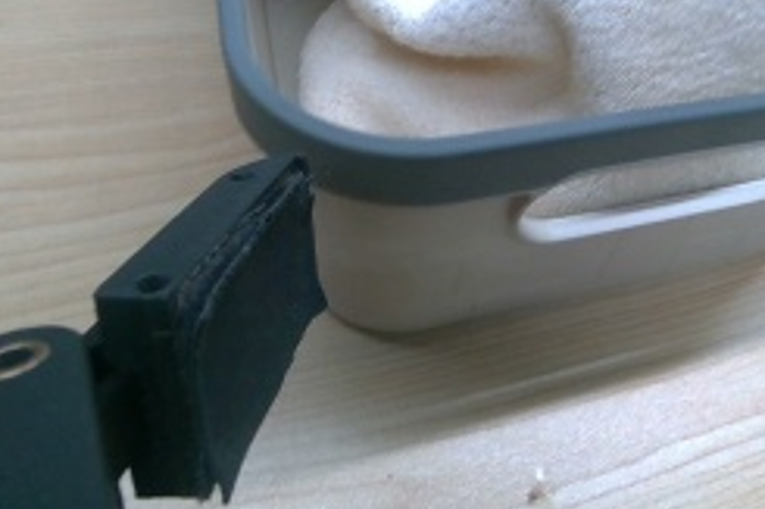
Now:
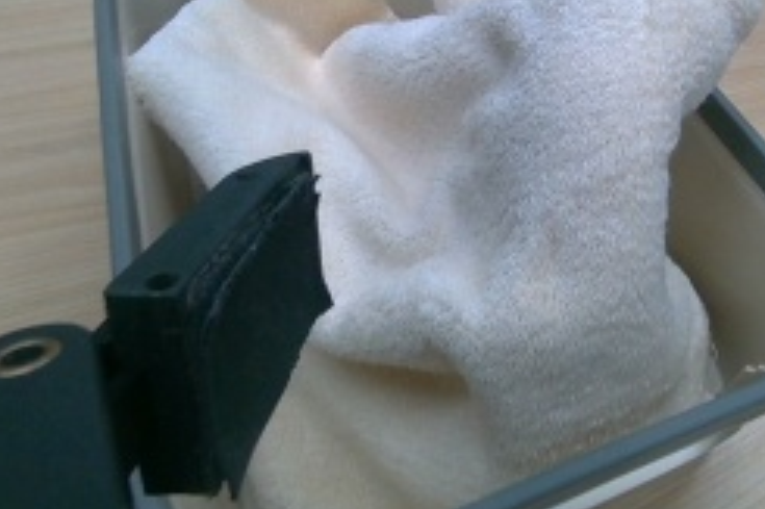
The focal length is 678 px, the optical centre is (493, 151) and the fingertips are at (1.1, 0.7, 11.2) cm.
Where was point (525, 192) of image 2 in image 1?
out of view
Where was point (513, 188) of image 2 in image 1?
out of view
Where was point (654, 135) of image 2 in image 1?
out of view
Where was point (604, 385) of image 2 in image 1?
[715, 56]
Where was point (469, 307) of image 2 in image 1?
out of view
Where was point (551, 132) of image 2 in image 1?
out of view
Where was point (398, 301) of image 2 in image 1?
out of view
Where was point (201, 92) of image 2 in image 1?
out of view
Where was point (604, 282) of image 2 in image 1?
out of view
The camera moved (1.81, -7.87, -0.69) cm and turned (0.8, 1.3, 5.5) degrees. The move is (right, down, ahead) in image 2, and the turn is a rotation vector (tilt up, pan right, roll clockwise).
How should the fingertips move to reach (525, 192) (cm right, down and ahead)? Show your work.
Same point in image 1: out of view, so can't triangulate
Estimated depth ≈ 16.2 cm
Right of the camera = (x − centre x) × depth / focal length = (525 − 493) × 16.2 / 678 = 0.8 cm
Down from the camera = (y − centre y) × depth / focal length = (192 − 151) × 16.2 / 678 = 1.0 cm
From the fingertips = (right, down, depth) − fingertips = (0.8, 1.0, 16.2) − (1.1, 0.7, 11.2) = (-0.3, 0.3, 5.0) cm
Would closing now pinch that exact spot? no
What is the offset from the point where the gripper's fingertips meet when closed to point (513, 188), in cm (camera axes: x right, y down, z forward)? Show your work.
Same point in image 1: out of view, so can't triangulate
Estimated depth ≈ 16.6 cm
Right of the camera = (x − centre x) × depth / focal length = (513 − 493) × 16.6 / 678 = 0.5 cm
Down from the camera = (y − centre y) × depth / focal length = (188 − 151) × 16.6 / 678 = 0.9 cm
From the fingertips = (right, down, depth) − fingertips = (0.5, 0.9, 16.6) − (1.1, 0.7, 11.2) = (-0.6, 0.2, 5.4) cm
Would closing now pinch that exact spot? no
